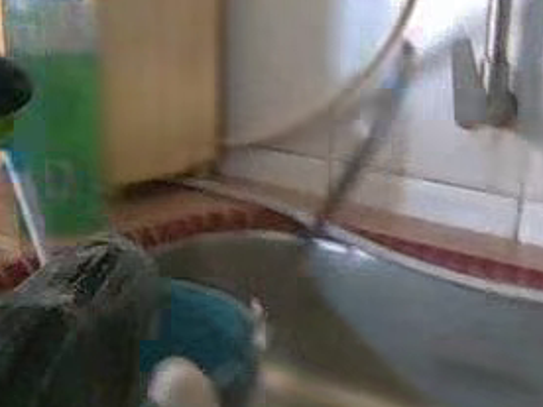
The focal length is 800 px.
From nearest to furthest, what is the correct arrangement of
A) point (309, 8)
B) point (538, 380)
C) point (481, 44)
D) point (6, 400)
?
point (6, 400) → point (538, 380) → point (481, 44) → point (309, 8)

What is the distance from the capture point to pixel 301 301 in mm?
681

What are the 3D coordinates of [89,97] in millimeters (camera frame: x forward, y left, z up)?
(604, 131, 77)

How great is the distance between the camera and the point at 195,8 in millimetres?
742

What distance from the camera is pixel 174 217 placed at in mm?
681

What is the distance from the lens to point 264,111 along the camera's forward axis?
2.595 ft

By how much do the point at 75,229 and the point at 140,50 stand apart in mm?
172

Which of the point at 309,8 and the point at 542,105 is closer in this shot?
the point at 542,105

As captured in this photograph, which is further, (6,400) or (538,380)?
(538,380)

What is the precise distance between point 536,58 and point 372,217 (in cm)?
19.5

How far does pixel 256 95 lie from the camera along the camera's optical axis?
79.5 centimetres

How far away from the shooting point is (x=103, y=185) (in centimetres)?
63.7

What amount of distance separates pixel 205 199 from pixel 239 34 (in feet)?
0.579

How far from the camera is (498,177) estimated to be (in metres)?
0.653

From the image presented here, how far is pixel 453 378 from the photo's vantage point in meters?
0.606

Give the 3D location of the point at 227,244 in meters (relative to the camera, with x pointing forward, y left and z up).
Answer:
(0.682, 0.036, -0.036)

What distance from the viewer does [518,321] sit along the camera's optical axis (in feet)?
1.837

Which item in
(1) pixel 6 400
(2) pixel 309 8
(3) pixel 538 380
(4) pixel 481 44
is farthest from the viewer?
(2) pixel 309 8

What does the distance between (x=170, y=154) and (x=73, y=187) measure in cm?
14.6

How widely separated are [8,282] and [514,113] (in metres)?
0.399

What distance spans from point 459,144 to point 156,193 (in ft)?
0.914

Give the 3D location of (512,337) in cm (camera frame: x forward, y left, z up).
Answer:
(56.7, -17.8, -9.9)
